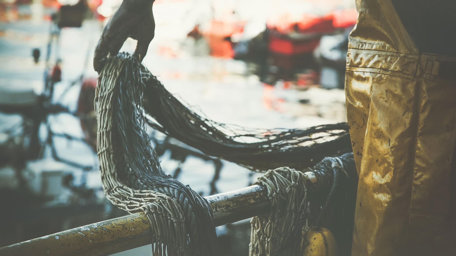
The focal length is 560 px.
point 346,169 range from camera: 114.7 cm.
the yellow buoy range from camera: 107.3 cm.
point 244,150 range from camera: 118.6 cm.
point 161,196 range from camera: 92.8 cm.
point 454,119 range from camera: 92.9 cm.
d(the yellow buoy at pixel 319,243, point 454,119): 34.2 cm.
